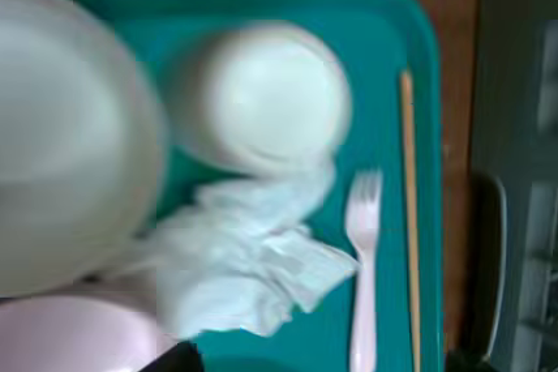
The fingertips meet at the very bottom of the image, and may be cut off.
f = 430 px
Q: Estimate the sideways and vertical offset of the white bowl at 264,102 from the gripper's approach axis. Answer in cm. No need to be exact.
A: left by 2 cm / up by 4 cm
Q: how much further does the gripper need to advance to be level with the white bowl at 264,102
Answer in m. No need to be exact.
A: approximately 0.09 m
